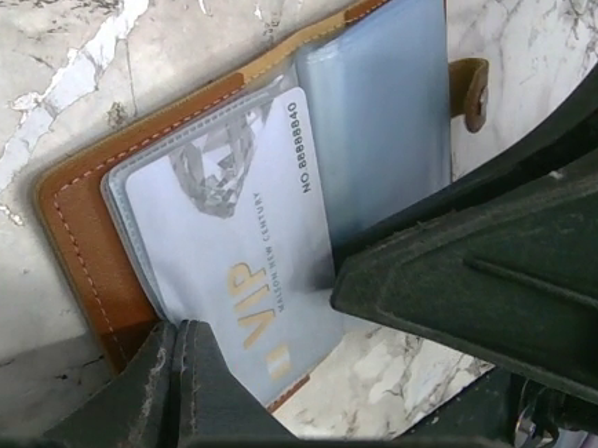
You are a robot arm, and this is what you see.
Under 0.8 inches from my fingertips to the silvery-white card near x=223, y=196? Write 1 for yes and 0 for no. 0
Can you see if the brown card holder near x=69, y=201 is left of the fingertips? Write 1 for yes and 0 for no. 1
